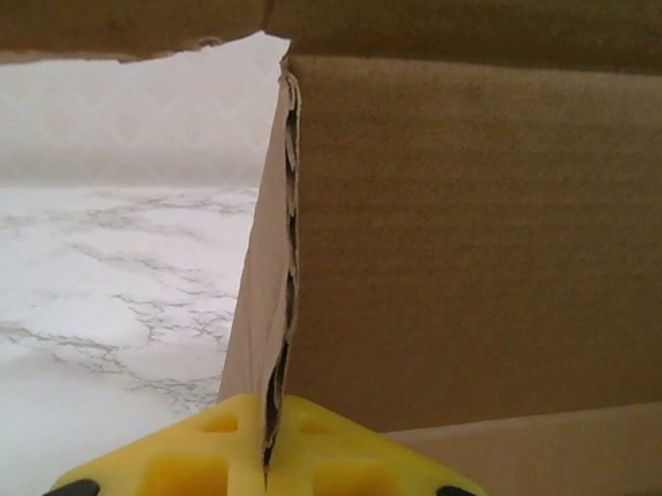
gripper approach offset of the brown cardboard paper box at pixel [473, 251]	1.7 in
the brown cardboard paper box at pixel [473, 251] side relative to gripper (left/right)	right
